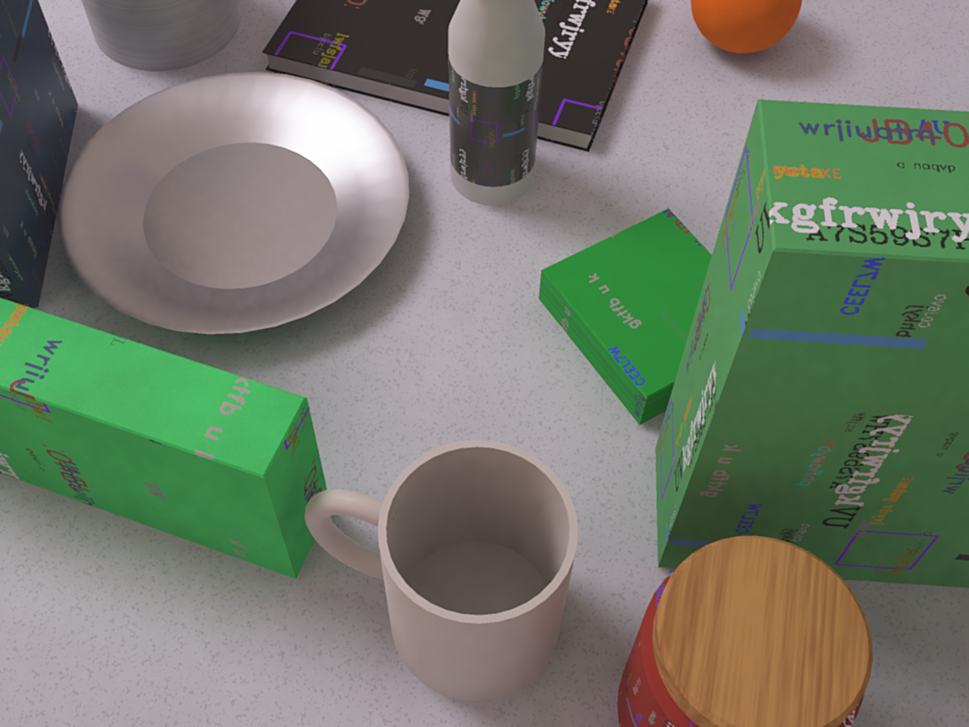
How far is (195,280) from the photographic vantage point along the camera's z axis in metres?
0.576

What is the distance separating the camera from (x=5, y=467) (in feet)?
1.665

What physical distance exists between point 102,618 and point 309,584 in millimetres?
89

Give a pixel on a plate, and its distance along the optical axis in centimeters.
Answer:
(233, 203), 60.5 centimeters

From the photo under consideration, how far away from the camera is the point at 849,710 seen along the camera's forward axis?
0.367 metres

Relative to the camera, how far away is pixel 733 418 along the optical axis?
0.388 metres

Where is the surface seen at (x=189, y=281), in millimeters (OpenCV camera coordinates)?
(-151, -42, 576)

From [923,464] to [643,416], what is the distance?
0.150 meters

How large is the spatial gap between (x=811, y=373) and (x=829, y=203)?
0.064 metres

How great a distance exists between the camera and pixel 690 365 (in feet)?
1.456

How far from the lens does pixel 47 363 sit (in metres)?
0.437

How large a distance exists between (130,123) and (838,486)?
16.57 inches

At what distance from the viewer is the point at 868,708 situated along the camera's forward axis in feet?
1.525

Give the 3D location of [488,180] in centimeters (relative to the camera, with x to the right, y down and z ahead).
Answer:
(0.2, -9.7, 59.6)

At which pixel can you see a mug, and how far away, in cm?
(465, 561), 49.4 cm

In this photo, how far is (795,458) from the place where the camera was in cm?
40.9

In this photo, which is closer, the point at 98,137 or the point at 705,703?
the point at 705,703

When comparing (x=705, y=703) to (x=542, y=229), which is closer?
(x=705, y=703)

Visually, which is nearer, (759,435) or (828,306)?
(828,306)
